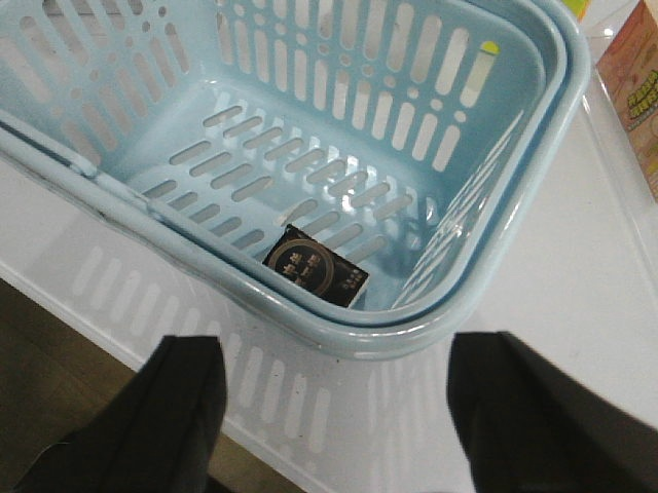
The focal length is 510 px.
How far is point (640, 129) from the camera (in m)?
0.440
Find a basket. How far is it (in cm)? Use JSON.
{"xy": [389, 127], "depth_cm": 40.7}
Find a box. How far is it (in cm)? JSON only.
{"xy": [627, 66], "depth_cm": 44.9}
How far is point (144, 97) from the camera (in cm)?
41.8
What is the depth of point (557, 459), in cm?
7.9
